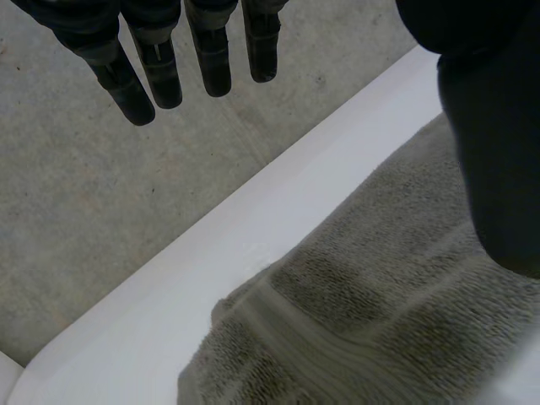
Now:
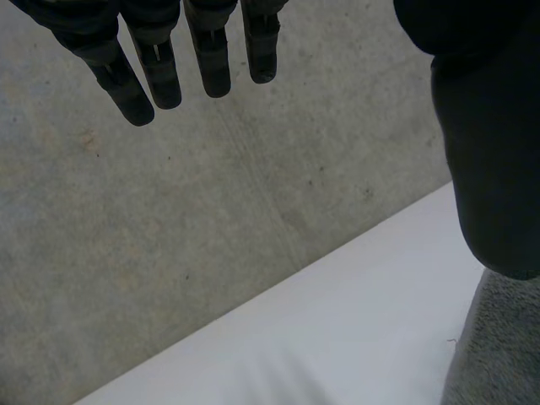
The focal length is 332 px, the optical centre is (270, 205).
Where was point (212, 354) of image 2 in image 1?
[194, 250]
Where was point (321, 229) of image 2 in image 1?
[279, 124]
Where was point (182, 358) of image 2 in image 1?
[165, 262]
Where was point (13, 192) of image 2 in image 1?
out of view
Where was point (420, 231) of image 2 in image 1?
[375, 103]
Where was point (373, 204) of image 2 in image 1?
[327, 92]
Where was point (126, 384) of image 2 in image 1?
[115, 298]
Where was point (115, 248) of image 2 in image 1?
[68, 170]
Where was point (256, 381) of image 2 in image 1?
[242, 252]
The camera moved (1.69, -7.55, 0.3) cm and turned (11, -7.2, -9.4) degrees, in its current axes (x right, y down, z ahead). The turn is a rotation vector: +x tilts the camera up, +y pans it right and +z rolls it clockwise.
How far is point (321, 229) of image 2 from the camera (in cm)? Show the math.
Match in image 1: (279, 124)
Lens distortion: small
With the camera's turn undone = (279, 124) rotated by (-11, 7.2, 9.4) degrees = (328, 194)
Parallax in y = 194 - 229 = -35 px
Pixels from centre = 194 - 205 = -11 px
Depth = (focal length × move down - pixels from centre × move ahead) / parallax = (332 × (-7.55) - (-11) × 0.3) / (-35) = (-2506.6 - (-3.3)) / (-35) = -2503.3 / (-35) = 71.5 cm
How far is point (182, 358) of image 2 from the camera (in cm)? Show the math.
Match in image 1: (165, 262)
Lens distortion: small
With the camera's turn undone = (165, 262) rotated by (-11, 7.2, 9.4) degrees = (192, 312)
Parallax in y = 312 - 358 = -46 px
Pixels from centre = 312 - 205 = 107 px
Depth = (focal length × move down - pixels from centre × move ahead) / parallax = (332 × (-7.55) - 107 × 0.3) / (-46) = (-2506.6 - 32.1) / (-46) = -2538.7 / (-46) = 55.2 cm
